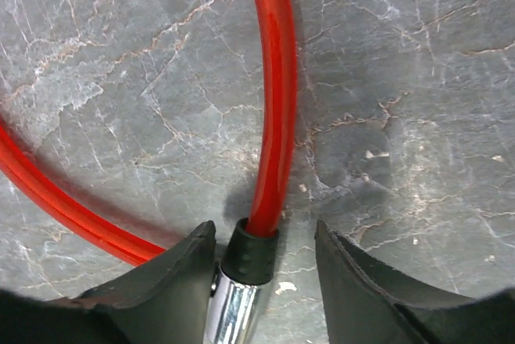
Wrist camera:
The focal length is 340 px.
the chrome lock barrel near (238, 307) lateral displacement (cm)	1.2 to the left
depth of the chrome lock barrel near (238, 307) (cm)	15.1
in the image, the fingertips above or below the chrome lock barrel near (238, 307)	above
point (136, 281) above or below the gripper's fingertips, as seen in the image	below
